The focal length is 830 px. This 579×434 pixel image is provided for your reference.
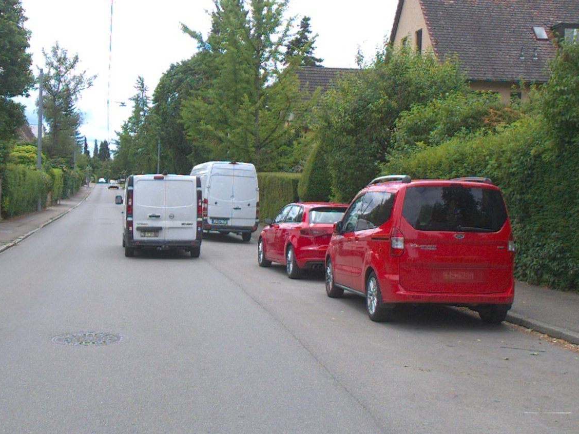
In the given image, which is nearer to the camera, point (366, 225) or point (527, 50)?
point (366, 225)

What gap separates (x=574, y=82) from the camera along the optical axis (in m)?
11.9

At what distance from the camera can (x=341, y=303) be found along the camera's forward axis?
11.9m

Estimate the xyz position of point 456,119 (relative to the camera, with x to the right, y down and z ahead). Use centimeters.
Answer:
(374, -210, 1901)

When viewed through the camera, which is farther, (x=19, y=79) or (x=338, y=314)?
(x=19, y=79)

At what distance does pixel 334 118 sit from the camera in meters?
25.9

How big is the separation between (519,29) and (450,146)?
65.9ft

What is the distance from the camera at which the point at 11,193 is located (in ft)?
120

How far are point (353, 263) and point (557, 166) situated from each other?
144 inches

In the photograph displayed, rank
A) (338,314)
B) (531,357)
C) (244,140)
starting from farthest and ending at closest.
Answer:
(244,140) > (338,314) > (531,357)

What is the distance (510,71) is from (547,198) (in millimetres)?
21655

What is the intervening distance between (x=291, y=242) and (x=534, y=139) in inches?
194

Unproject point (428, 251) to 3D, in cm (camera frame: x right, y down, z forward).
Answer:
(163, 38, 993)

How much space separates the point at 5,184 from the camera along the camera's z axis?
1420 inches

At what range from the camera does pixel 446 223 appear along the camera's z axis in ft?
32.7

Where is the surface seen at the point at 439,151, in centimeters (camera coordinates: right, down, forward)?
(316, -134, 1790)

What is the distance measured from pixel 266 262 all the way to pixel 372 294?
7858mm

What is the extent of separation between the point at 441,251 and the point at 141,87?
7024 centimetres

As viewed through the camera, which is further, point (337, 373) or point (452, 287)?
point (452, 287)

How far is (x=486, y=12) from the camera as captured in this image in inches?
1422

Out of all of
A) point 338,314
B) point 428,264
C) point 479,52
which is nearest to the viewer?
point 428,264

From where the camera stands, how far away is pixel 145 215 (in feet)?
62.1

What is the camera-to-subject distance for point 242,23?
47.1 metres
